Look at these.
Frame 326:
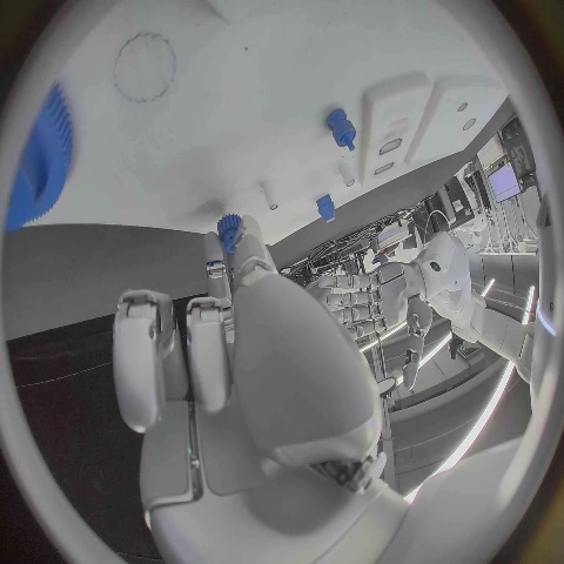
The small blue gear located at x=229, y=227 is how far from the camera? ~12.0 centimetres
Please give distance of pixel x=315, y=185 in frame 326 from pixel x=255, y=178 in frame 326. ~7.0 centimetres
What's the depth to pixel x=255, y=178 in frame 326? ~10.8 centimetres
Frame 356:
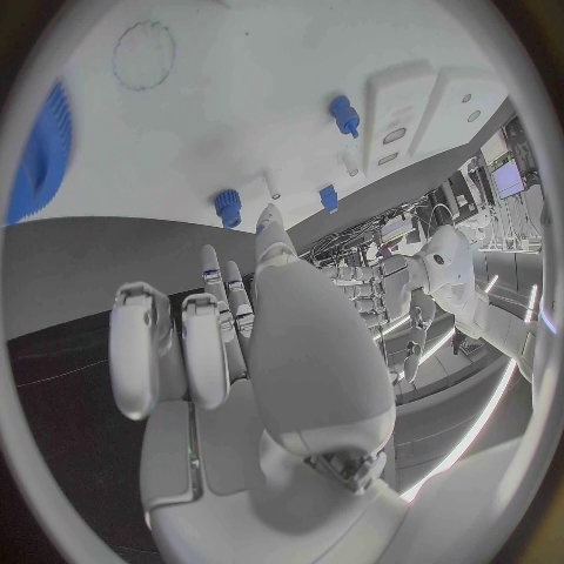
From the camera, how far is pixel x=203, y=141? ~6.7 centimetres
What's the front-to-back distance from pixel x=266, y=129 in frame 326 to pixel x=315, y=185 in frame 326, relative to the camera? ~7.5 centimetres
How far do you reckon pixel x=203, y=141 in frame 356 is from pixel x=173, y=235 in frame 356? ~10.1 centimetres
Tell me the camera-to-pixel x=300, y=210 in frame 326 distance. ~19.2 centimetres
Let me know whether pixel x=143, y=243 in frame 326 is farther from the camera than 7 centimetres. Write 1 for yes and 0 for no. 1
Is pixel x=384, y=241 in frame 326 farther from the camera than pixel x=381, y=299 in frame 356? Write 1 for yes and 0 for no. 1
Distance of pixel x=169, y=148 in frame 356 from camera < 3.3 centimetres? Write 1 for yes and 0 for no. 0
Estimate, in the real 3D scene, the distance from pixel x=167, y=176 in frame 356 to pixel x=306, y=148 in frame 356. ~9.7 centimetres
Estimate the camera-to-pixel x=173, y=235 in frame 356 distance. ~13.9 centimetres
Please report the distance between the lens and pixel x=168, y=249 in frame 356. ~16.0 centimetres
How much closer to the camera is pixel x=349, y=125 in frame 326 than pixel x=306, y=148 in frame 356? 3.3 centimetres
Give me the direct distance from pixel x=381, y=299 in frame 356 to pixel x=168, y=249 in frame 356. ~31.1 centimetres
